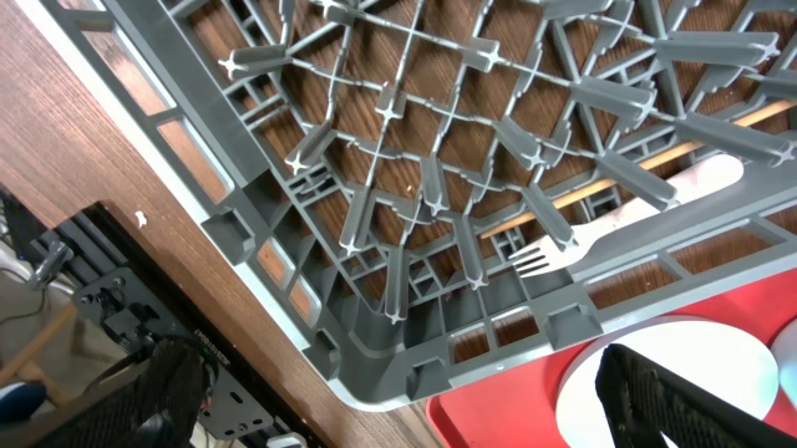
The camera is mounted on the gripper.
- From what the wrist cam shows, up or down to be dead-on the red tray at pixel [491, 415]?
= down
- How far do the fingertips need to slide left or right to match up with the white fork at pixel [717, 172]? (Unit: inches)
= 8.0 to the right
- Is the target, the red tray at pixel [491, 415], left or right of where the fingers are?
= right
- Estimate the distance between the camera and the white fork at pixel [717, 172]. (Unit: inches) Leave out the unit.
= 10.0
- Along the approach direction, how far is the red tray at pixel [491, 415] past the fingertips? (Unit: inches) Leave out the unit.
= 8.0
